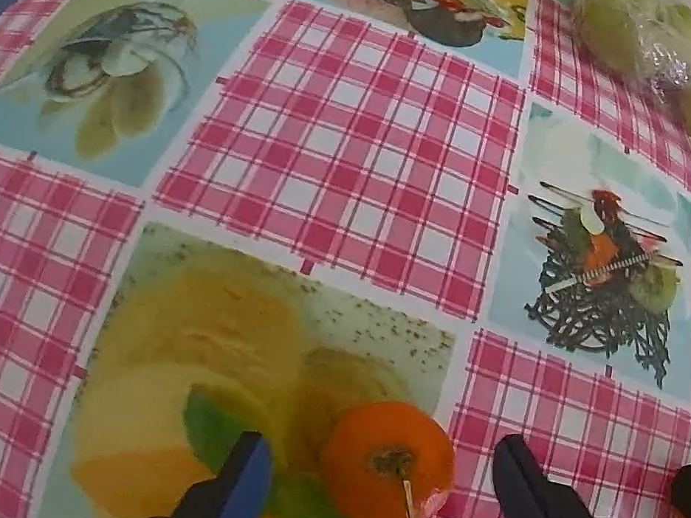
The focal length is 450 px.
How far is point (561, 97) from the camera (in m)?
0.195
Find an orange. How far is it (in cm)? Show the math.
Location: (384, 445)
Opposite edges: (329, 494), (446, 435)
Size in the image = √((446 - 329)² + (494 - 435)²) = 131 px
Real size ≈ 3.4 cm
Distance = focal length · real size / size in the image = 450 · 3.4 / 131 = 11.7 cm
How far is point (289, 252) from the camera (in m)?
0.145
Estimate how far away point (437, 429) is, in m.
0.116
